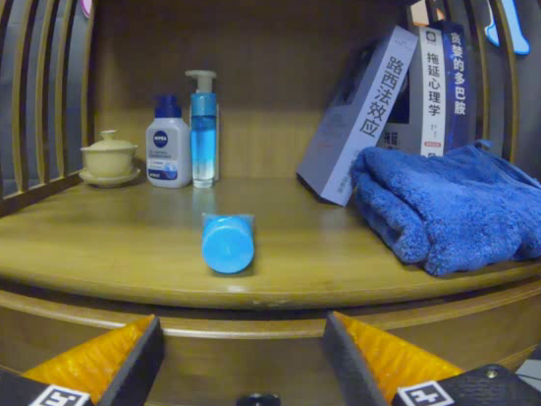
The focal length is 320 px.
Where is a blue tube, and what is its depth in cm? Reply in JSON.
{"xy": [228, 242], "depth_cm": 18.1}
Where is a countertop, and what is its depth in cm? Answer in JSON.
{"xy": [123, 247], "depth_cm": 22.0}
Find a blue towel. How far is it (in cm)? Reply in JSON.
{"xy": [460, 207], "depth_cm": 17.2}
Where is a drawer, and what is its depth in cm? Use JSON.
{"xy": [240, 354], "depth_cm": 14.1}
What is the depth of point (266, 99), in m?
0.492
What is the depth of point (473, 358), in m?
0.148
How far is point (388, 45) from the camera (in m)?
0.303
